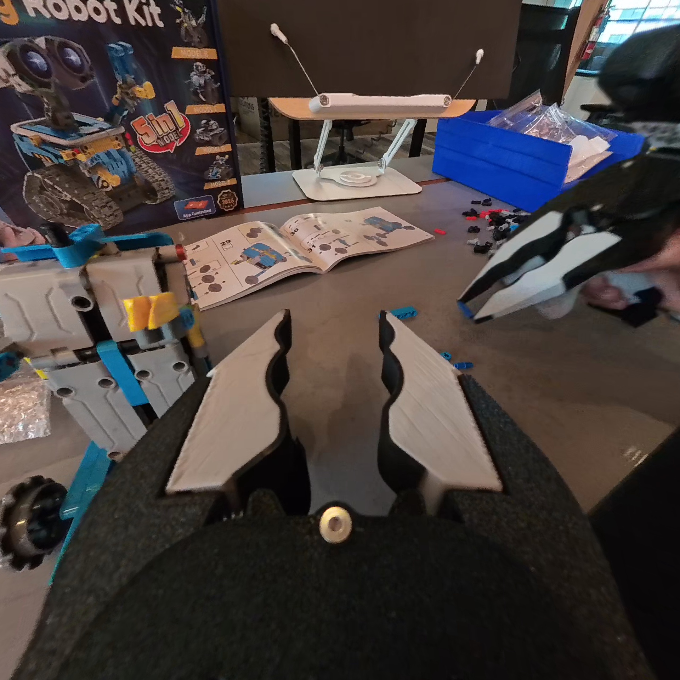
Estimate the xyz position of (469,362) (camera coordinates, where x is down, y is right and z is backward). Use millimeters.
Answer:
(19, 110, -242)

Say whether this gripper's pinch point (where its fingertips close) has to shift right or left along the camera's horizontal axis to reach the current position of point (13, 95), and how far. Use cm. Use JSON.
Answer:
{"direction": "left", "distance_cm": 28.9}

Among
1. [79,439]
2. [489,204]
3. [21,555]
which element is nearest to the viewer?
[21,555]

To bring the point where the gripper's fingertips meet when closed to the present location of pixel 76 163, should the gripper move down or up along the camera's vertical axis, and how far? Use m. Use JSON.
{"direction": "up", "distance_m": 0.173}

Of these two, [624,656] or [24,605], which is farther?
[24,605]

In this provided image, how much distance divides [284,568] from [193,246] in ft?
1.255

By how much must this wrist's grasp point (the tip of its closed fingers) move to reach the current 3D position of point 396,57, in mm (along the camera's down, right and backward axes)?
(-376, 79, -242)

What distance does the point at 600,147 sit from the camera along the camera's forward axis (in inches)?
17.81

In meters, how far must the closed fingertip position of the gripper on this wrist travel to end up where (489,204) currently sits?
0.495

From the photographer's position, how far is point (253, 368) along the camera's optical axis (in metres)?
0.095

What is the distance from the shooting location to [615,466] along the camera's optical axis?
7.44 inches

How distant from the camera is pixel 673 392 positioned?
23.3cm

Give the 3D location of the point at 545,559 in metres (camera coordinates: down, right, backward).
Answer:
(0.039, 0.037, -0.051)

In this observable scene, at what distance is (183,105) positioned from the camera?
326mm

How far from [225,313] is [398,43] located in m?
0.438

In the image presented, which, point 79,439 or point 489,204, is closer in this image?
point 79,439

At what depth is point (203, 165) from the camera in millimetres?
378

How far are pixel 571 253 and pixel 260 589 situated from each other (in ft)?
0.869

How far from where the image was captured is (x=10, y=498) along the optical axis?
5.01 inches

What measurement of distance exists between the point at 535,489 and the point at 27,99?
45.4cm

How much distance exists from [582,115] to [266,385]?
571.4cm

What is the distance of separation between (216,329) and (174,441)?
0.208 metres

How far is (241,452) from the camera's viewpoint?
68mm

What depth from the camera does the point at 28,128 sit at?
269mm

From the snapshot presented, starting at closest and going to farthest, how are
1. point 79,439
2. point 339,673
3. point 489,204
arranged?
point 339,673 → point 79,439 → point 489,204

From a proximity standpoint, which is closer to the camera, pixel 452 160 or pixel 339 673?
pixel 339 673

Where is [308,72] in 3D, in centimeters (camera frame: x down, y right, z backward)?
(-34.9, -4.1, -37.3)
